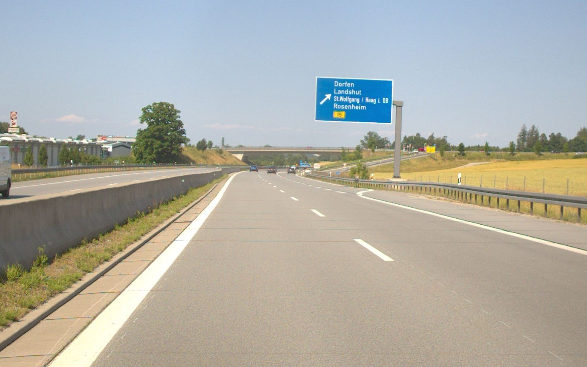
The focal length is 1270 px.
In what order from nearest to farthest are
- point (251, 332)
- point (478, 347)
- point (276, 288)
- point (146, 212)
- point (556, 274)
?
1. point (478, 347)
2. point (251, 332)
3. point (276, 288)
4. point (556, 274)
5. point (146, 212)

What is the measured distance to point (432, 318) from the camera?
12.7 m

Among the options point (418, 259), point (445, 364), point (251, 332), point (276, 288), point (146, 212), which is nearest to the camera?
point (445, 364)

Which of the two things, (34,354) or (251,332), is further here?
(251,332)

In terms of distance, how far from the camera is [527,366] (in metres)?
9.83

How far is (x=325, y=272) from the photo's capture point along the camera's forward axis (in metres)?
18.0

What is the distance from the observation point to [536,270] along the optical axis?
735 inches

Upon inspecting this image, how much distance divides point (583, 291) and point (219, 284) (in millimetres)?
4527

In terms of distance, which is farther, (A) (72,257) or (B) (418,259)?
(B) (418,259)

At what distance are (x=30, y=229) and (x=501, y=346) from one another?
8349mm

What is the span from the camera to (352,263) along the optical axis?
63.7 feet

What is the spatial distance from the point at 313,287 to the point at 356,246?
26.6 ft

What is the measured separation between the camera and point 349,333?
11532mm

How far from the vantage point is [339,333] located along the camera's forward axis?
11526mm

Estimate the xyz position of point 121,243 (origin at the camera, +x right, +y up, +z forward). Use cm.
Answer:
(-314, -109, 2310)

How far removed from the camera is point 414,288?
1578 centimetres

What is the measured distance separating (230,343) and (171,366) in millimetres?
1301

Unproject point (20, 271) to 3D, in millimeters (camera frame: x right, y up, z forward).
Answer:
(-3236, -1043, 15003)

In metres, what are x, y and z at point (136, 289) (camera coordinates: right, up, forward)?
(-1.87, -1.26, 15.12)

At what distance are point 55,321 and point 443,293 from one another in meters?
4.93

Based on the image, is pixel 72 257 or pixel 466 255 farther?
pixel 466 255

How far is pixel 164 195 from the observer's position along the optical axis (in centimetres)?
4000

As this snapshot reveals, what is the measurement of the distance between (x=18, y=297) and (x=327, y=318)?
133 inches
